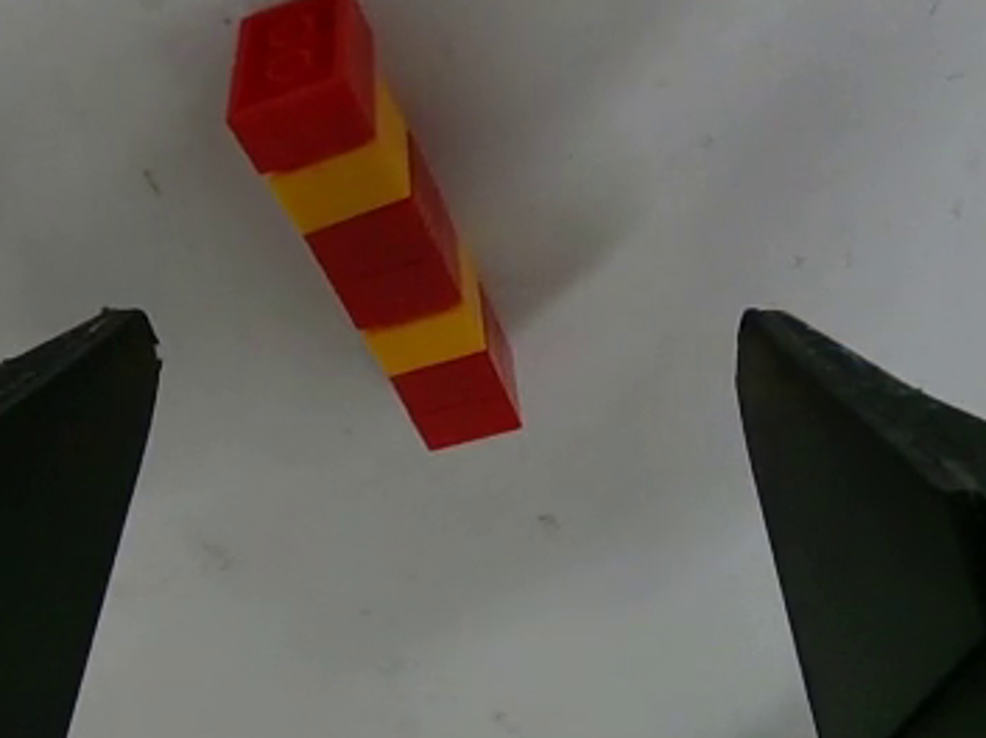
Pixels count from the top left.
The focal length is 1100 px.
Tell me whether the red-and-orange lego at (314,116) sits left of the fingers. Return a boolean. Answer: True
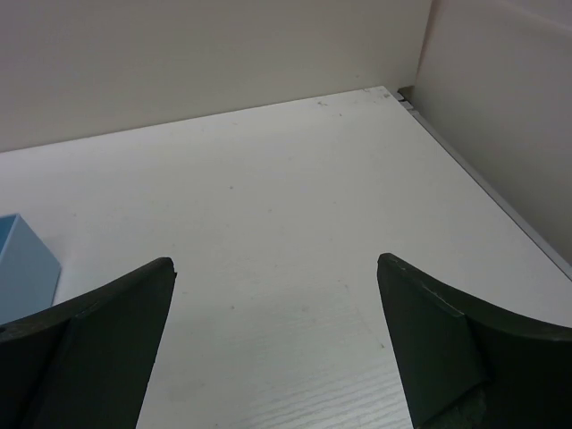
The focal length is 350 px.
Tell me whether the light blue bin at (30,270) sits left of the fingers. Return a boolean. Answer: True
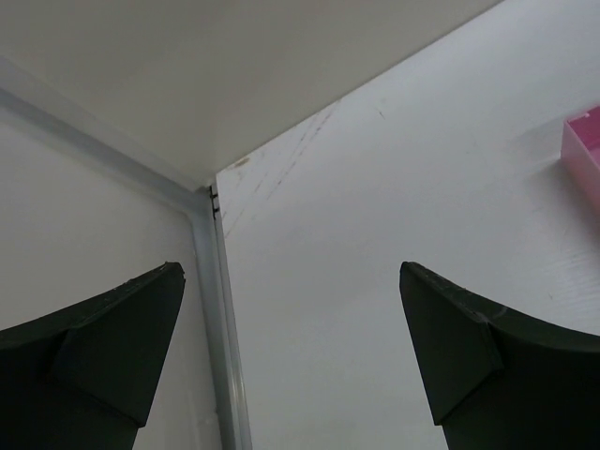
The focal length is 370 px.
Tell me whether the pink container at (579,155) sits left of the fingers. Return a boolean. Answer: False
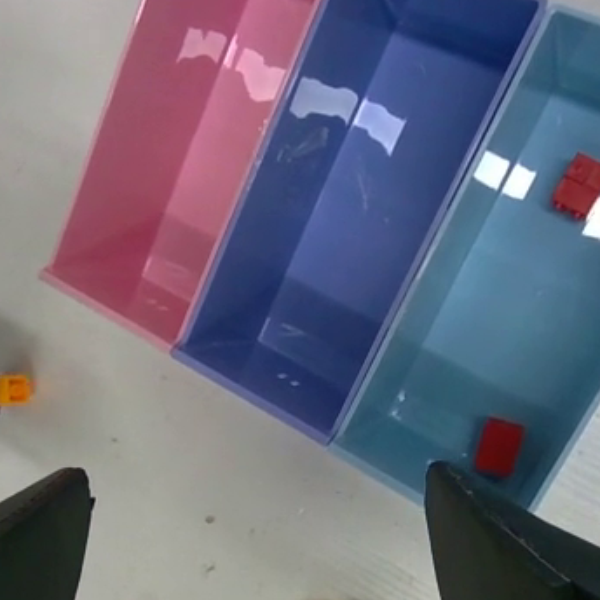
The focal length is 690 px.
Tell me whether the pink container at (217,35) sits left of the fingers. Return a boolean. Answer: True
